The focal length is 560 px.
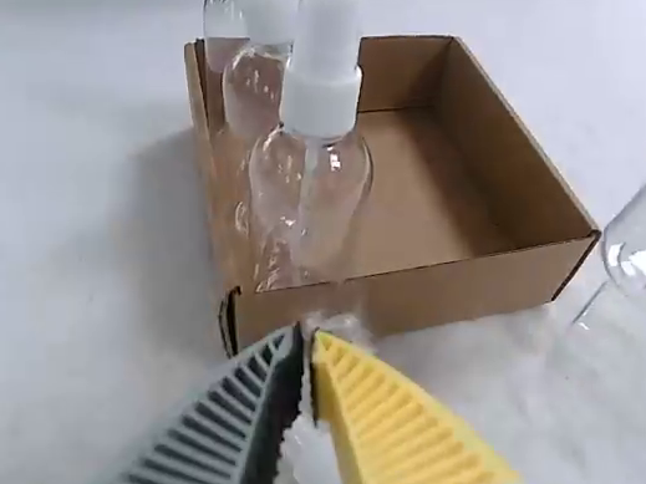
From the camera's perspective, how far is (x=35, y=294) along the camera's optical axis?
24.8cm

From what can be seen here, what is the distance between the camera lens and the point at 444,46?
318 millimetres

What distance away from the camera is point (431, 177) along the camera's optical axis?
0.31 meters

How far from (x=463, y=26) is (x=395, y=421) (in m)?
0.41

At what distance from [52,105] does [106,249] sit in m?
0.12

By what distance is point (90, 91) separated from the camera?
34.2cm

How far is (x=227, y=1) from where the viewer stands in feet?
0.78

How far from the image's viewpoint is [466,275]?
8.73 inches

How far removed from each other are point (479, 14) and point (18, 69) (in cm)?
34.1

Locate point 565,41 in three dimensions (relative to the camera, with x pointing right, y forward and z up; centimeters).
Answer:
(19.2, 43.5, 15.9)

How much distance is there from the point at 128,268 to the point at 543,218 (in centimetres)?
19.1

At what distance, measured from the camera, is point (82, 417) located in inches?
8.49

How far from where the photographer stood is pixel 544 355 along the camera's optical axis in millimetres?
249

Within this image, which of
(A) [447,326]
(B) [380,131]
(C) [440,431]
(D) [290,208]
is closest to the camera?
(C) [440,431]

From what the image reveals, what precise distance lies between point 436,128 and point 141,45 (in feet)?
0.67

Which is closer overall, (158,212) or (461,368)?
(461,368)

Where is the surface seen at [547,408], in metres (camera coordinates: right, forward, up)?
(0.093, 0.233, -0.069)

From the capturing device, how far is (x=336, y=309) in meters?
0.22

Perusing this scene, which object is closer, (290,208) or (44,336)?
(290,208)

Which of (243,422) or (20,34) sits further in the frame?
(20,34)

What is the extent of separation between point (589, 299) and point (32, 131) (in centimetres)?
30.6

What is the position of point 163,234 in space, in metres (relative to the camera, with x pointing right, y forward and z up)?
(-0.077, 0.275, 0.004)

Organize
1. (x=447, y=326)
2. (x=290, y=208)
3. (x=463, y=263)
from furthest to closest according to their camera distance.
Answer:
(x=447, y=326) → (x=463, y=263) → (x=290, y=208)
